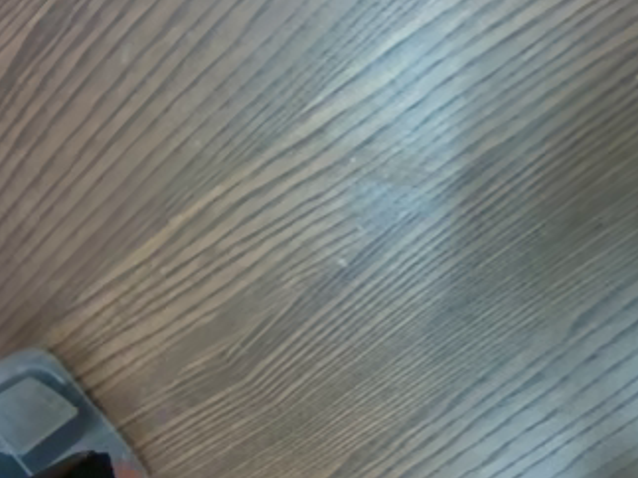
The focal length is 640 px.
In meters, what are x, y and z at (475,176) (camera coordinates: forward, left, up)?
(0.309, -0.077, 0.031)

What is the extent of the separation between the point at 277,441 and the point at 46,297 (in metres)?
0.16

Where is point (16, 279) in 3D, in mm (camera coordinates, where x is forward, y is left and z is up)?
(393, 170, -24)

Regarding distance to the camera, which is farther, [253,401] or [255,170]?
[253,401]

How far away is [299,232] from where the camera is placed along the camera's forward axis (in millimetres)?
340

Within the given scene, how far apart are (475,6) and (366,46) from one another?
5.4cm

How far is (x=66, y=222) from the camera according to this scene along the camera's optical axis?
376mm

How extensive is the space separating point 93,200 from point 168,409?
126mm

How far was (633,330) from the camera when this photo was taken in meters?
0.30

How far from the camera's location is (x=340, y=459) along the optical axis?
14.36 inches

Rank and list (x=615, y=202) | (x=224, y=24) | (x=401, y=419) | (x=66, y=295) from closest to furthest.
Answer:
(x=615, y=202) → (x=224, y=24) → (x=401, y=419) → (x=66, y=295)

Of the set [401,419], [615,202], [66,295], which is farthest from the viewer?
[66,295]

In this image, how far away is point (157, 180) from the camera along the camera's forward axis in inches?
13.97

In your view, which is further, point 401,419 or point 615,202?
point 401,419

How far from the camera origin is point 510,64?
0.959ft

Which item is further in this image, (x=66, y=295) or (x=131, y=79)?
(x=66, y=295)

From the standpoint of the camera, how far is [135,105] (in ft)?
1.14

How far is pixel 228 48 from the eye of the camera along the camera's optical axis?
12.92 inches

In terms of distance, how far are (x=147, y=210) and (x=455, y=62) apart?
180 millimetres

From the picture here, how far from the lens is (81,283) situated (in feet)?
1.25

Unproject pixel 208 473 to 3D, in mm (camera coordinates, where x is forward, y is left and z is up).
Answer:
(390, 64, -139)

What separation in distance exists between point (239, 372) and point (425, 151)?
0.16m

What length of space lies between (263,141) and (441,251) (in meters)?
0.11
